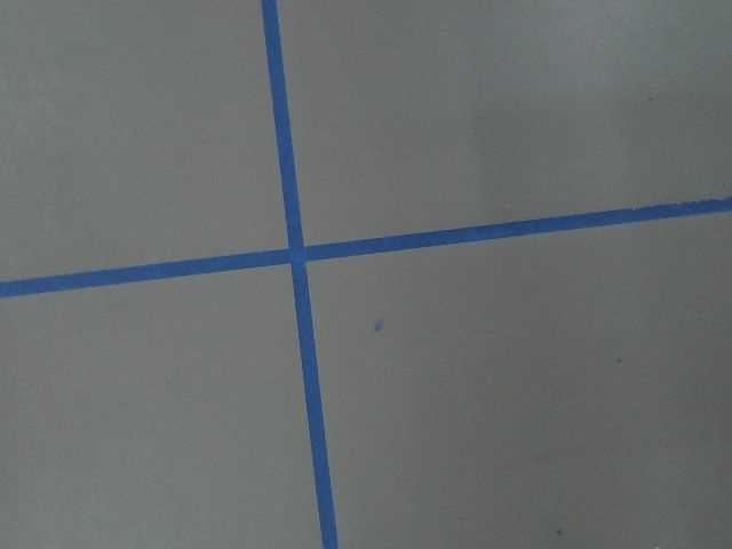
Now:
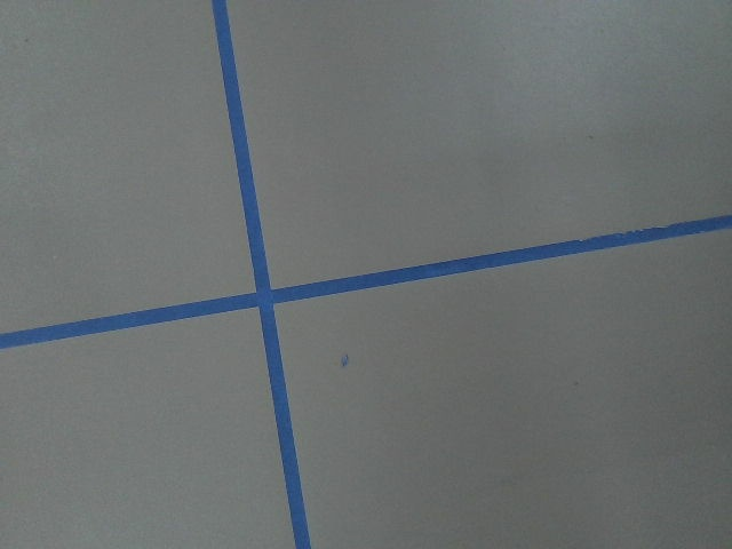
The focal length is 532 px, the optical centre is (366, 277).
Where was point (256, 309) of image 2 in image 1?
[288, 266]
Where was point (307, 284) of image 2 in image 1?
[342, 242]
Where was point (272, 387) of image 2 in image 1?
[302, 348]
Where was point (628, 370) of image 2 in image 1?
[676, 349]
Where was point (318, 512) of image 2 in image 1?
[344, 481]
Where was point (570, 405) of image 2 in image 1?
[613, 383]
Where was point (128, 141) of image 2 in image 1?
[158, 81]
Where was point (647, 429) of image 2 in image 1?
[693, 412]
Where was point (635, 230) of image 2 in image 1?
[692, 201]
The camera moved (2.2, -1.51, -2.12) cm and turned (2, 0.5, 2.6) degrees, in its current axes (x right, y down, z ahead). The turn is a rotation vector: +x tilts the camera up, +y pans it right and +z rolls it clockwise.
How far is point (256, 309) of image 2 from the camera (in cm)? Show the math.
Match in image 1: (288, 266)
Lens distortion: small
With the camera's turn undone = (288, 266) rotated by (-2, -0.5, -2.6) degrees = (283, 288)
Disparity in x = 283 - 256 = 27 px
Pixels from centre = 283 - 366 = -83 px
Depth = (focal length * move right - pixels from centre * move ahead) / disparity = (532 * 2.2 - (-83) * (-2.12)) / 27 = (1170.4 - 175.96) / 27 = 994.44 / 27 = 36.8 cm
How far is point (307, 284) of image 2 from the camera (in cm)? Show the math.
Match in image 1: (342, 242)
Lens distortion: small
With the camera's turn undone = (342, 242) rotated by (-2, -0.5, -2.6) degrees = (336, 262)
Disparity in x = 336 - 307 = 29 px
Pixels from centre = 336 - 366 = -30 px
Depth = (focal length * move right - pixels from centre * move ahead) / disparity = (532 * 2.2 - (-30) * (-2.12)) / 29 = (1170.4 - 63.6) / 29 = 1106.8 / 29 = 38.2 cm
